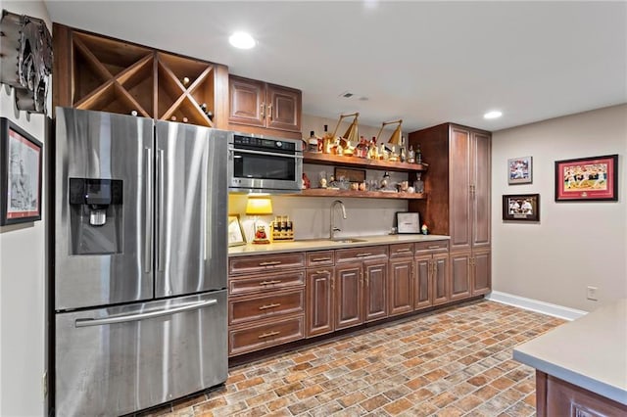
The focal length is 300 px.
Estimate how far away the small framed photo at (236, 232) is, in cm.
302.0
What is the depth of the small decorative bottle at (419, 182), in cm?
440.6
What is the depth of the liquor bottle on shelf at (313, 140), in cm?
338.1
